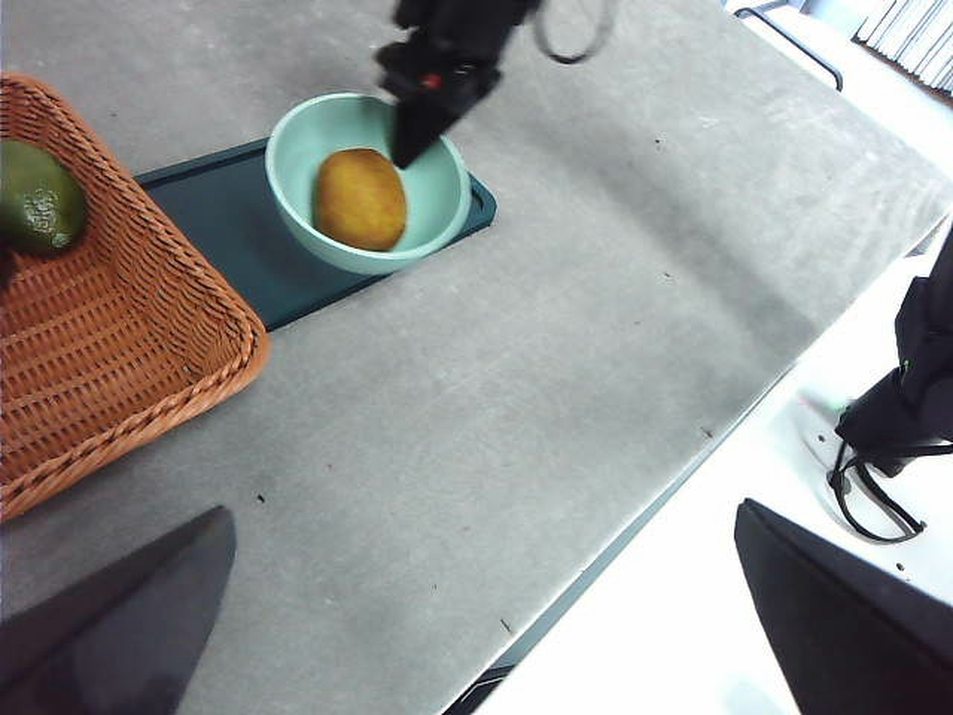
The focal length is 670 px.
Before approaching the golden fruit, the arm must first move 91 mm left and 8 mm up.
